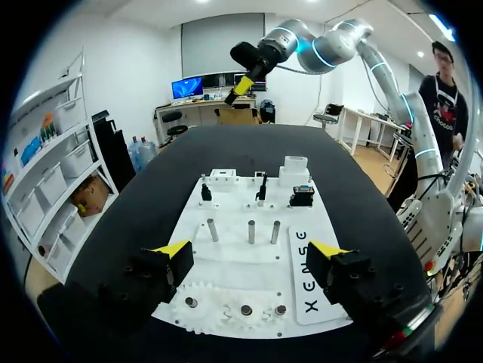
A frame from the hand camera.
### Wider than 5 cm? I mean the black plugs. True or false?
false

### If you stretched a string from the board at (x=227, y=265) straight to the black plugs at (x=301, y=197), how long would it be, in cm? No need to be exact.
15 cm

